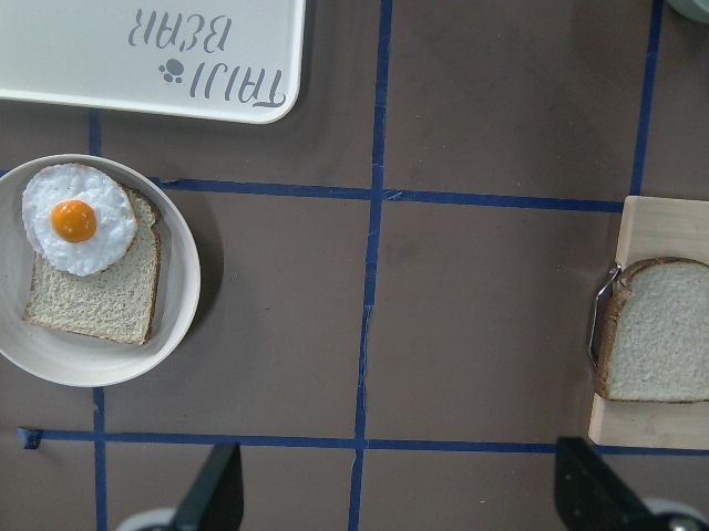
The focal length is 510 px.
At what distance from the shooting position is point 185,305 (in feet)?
1.479

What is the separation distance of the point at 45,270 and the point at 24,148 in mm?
107

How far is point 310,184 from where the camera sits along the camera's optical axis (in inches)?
17.92

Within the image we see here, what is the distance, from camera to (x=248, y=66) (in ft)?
1.430

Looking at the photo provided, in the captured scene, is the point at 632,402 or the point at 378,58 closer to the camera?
the point at 378,58

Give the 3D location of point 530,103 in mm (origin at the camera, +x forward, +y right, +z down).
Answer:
(453, 150, -141)

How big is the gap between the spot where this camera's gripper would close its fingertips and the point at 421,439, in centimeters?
36.0

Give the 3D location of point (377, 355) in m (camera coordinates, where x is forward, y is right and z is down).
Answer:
(0.483, 0.015, 0.088)

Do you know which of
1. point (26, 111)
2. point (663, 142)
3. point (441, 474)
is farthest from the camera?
point (441, 474)

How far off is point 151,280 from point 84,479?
21.5cm

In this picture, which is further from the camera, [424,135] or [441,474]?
[441,474]

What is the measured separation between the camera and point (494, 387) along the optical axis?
1.620ft

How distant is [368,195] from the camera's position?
0.459 meters

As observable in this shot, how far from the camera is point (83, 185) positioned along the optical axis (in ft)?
1.380

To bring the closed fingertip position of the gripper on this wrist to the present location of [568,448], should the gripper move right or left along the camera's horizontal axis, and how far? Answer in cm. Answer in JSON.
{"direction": "right", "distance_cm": 4.5}

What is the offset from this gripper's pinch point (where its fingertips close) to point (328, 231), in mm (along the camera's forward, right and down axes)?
(303, -40, -88)

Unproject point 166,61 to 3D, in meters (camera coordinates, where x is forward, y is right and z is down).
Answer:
(0.432, -0.164, -0.170)

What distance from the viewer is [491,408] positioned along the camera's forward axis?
19.56 inches

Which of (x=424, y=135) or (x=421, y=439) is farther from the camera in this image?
(x=421, y=439)

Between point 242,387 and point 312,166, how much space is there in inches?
8.52

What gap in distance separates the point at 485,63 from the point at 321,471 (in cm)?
40.9

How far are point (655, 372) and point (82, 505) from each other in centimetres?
55.7

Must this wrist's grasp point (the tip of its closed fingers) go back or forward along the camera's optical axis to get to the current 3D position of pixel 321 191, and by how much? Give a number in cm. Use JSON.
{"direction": "forward", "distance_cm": 29.7}

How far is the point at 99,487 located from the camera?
0.491 metres

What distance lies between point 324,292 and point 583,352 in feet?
0.840

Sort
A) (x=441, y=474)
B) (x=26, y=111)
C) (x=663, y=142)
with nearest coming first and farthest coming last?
1. (x=26, y=111)
2. (x=663, y=142)
3. (x=441, y=474)

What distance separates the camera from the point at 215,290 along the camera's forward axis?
46.6 centimetres
